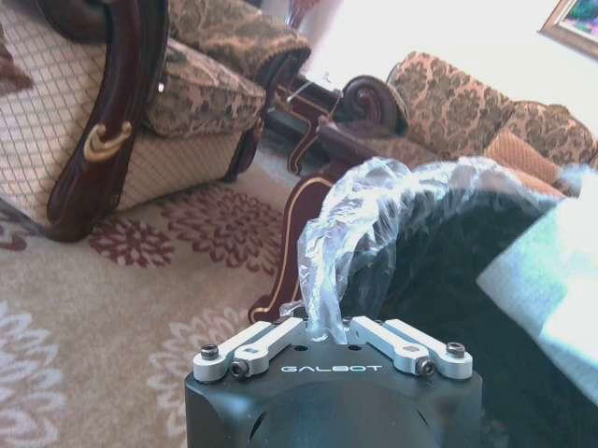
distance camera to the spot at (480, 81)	86.6in
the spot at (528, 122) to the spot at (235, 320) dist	85.4in
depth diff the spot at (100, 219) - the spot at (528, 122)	-49.5in
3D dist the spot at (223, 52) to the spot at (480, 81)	65.2in
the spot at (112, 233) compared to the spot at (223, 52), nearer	The spot at (112, 233)
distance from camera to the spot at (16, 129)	29.1in
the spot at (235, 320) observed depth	35.2in
